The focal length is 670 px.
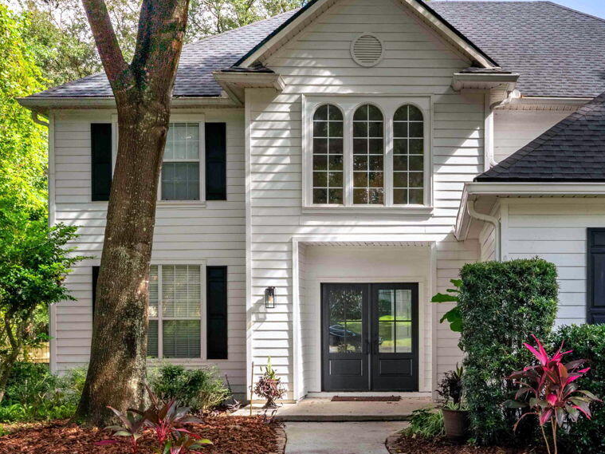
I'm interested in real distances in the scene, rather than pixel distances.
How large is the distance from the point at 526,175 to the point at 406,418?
4090 mm

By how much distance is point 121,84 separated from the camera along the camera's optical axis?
9310 mm

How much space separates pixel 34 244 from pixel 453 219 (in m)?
6.60

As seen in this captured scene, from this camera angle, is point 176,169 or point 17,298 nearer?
point 17,298

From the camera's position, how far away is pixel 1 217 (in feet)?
35.6

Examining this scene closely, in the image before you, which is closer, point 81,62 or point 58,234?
point 58,234

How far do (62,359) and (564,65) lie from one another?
1124cm

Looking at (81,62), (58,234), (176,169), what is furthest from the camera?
(81,62)

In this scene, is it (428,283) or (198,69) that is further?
(198,69)

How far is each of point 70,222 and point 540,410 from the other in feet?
34.3

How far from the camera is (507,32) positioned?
1515 centimetres

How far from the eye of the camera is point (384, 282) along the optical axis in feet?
41.4

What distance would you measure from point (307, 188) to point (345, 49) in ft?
8.35

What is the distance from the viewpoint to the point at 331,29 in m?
12.8

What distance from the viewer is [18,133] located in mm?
20886

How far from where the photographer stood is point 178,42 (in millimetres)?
9415

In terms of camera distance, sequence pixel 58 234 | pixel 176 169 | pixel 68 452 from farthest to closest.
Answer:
pixel 176 169 > pixel 58 234 > pixel 68 452

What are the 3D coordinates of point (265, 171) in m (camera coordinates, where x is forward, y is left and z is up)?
(12.76, 0.51, 0.88)

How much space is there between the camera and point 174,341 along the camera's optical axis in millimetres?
13310

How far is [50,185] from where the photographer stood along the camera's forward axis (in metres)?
14.1

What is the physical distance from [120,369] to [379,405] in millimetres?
4352

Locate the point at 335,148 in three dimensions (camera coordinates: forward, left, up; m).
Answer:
(12.57, -0.73, 1.32)

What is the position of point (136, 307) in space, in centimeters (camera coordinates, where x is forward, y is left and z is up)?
(886, 196, -108)
